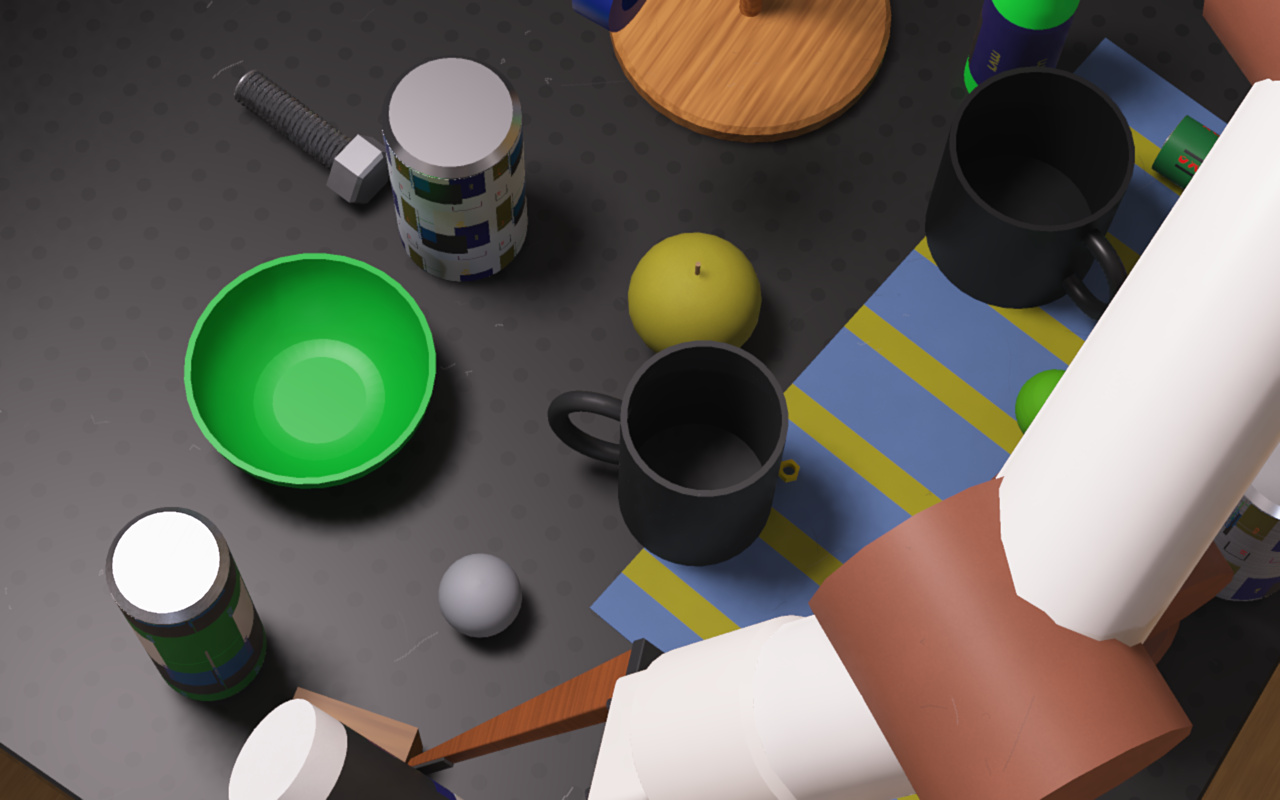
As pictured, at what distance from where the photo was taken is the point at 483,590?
1106mm

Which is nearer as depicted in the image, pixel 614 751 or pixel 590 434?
pixel 614 751

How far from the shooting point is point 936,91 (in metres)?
1.256

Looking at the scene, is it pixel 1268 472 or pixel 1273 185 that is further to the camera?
pixel 1268 472

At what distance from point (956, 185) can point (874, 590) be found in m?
0.500

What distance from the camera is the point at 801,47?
4.097 ft

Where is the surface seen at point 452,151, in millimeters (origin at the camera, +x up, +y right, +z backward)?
(116, -87, -1100)

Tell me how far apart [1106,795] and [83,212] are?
1.937ft

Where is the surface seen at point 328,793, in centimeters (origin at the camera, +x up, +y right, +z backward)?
(-13.9, -11.0, -83.4)

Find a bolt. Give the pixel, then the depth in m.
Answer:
(318, 139), 1.213 m

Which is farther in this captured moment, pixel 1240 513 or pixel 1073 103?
pixel 1073 103

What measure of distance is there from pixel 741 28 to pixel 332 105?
22.0 centimetres

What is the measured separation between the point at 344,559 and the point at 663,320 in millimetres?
194

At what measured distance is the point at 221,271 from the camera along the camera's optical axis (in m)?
1.208

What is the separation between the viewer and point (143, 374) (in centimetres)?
118.6

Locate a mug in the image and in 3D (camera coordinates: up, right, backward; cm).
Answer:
(1034, 176), at (11.7, 20.6, -123.3)

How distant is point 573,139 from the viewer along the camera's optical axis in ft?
4.072

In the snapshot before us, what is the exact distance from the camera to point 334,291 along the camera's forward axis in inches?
46.39

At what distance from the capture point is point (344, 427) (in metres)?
1.173
